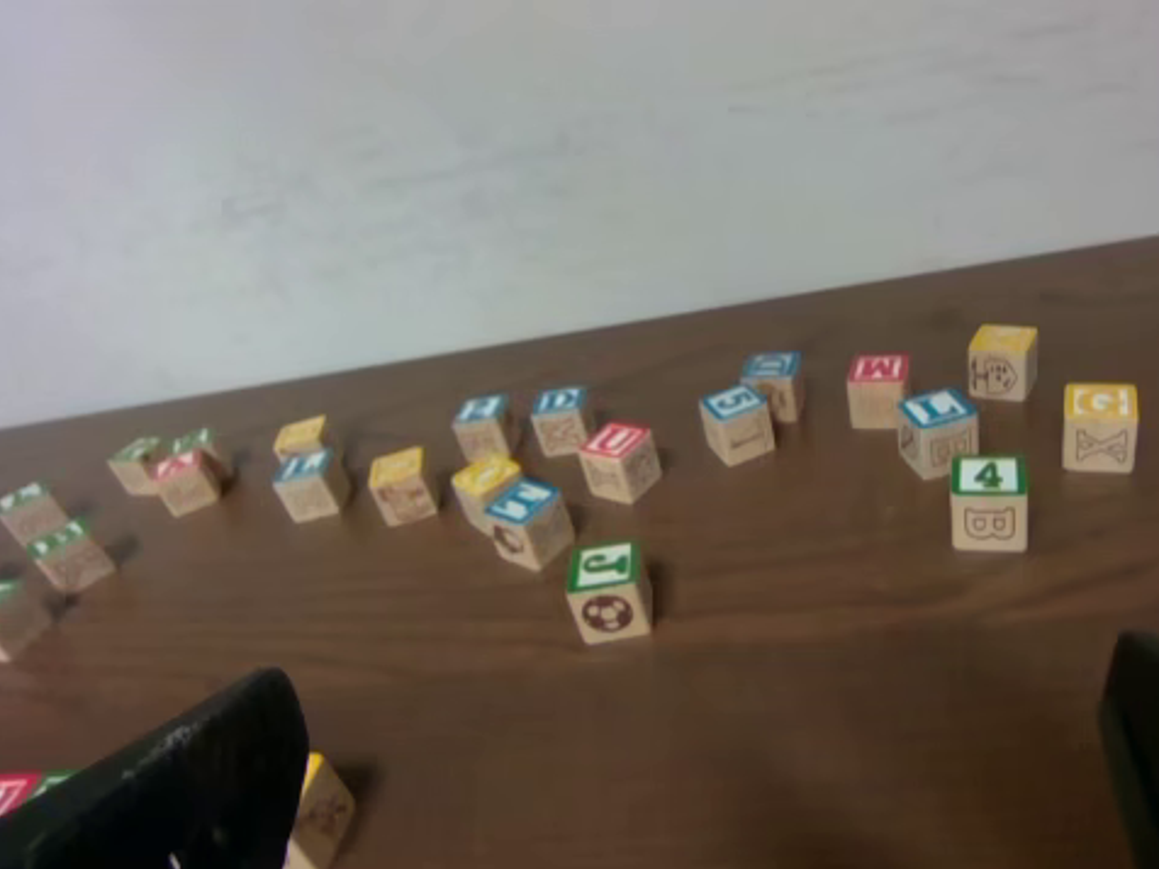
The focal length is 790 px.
What's the z-distance of the green-faced cube at (x=609, y=585) from the camera?
The green-faced cube at (x=609, y=585) sits about 32.6 cm away.

5 cm wide hole, the green-faced cube at (x=609, y=585) pass or not
(yes/no)
Yes.

